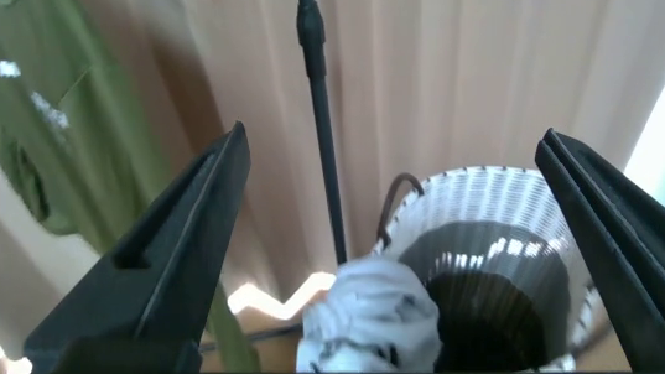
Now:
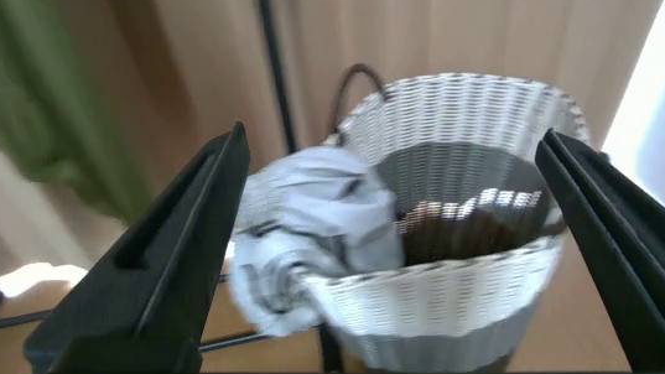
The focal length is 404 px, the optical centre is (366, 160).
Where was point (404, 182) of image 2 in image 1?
[433, 253]
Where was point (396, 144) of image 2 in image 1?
[428, 225]
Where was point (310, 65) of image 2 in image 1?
[348, 151]
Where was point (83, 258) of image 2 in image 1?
hidden
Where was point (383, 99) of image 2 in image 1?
[419, 195]
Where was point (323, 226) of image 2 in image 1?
[382, 341]
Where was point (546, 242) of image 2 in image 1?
[568, 361]
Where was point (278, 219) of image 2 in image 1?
[345, 336]
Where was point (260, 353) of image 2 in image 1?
out of view
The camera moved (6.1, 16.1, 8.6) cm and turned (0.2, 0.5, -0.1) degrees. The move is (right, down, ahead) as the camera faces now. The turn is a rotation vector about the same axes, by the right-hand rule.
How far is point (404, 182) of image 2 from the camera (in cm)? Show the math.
Same point in image 1: (433, 253)
Lens distortion: small
With the camera's turn undone = (433, 253) rotated by (-0.2, -0.5, 0.1) degrees = (429, 254)
Shift in y = 254 - 182 = 72 px
Pixels from centre = 254 - 160 = 94 px
Depth = (focal length * move down - pixels from centre * move ahead) / shift = (404 * 16.1 - 94 * 8.6) / 72 = (6504.4 - 808.4) / 72 = 5696 / 72 = 79.1 cm
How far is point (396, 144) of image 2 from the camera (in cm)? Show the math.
Same point in image 1: (428, 225)
Lens distortion: small
With the camera's turn undone = (428, 225) rotated by (-0.2, -0.5, 0.1) degrees = (424, 226)
Shift in y = 226 - 144 = 82 px
Pixels from centre = 226 - 160 = 66 px
Depth = (focal length * move down - pixels from centre * move ahead) / shift = (404 * 16.1 - 66 * 8.6) / 82 = (6504.4 - 567.6) / 82 = 5936.8 / 82 = 72.4 cm
